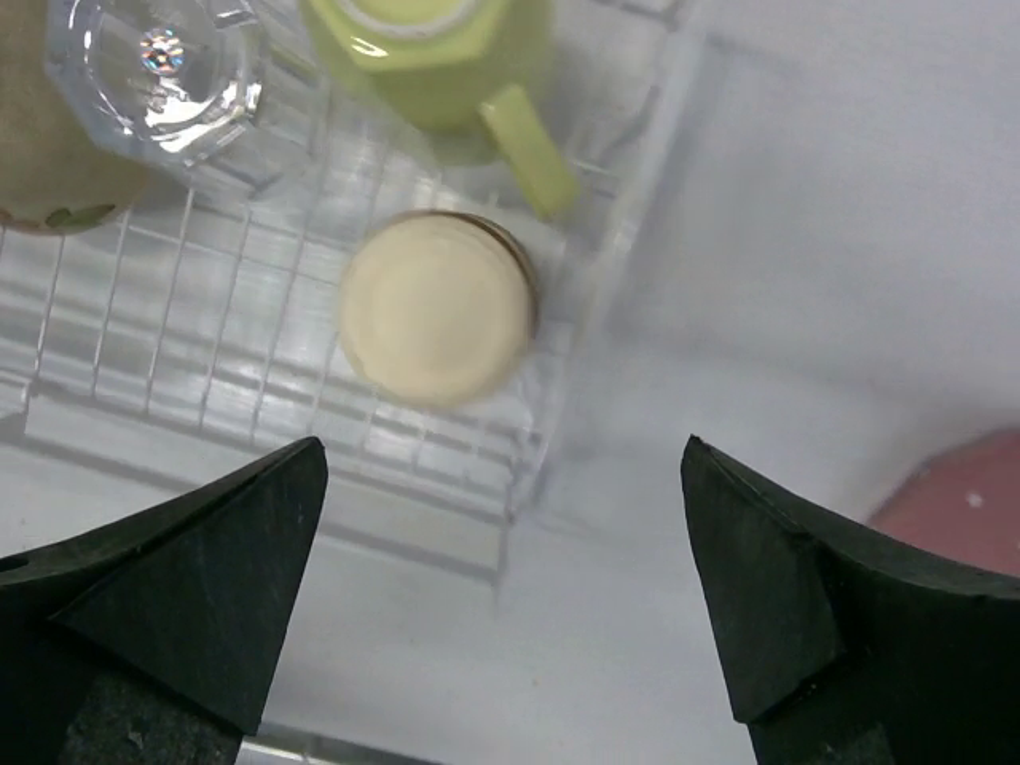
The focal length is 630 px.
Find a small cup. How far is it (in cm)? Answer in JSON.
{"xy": [437, 314], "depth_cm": 20.2}
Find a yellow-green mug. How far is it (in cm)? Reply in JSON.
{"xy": [458, 67], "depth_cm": 16.9}
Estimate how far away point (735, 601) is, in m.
0.112
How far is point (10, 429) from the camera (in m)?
0.345
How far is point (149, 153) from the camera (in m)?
0.191
